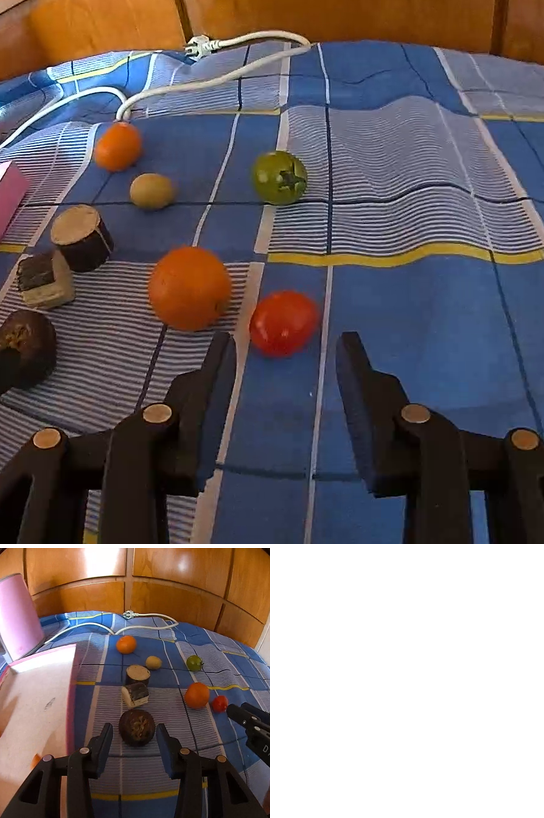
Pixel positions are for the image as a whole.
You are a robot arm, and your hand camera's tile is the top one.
**Depth check: which is nearer the camera, the blue checked cloth at (476, 194) or the shiny red tomato at (283, 322)? Answer in JSON.**
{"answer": "shiny red tomato"}

**teleop here, will the shiny red tomato at (283, 322) fit between the pads at 5 centimeters open? Answer in JSON.**
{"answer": true}

**What distance separates the big orange at (189, 289) from the camera in centimeters? Answer in JSON.**
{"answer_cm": 15.7}

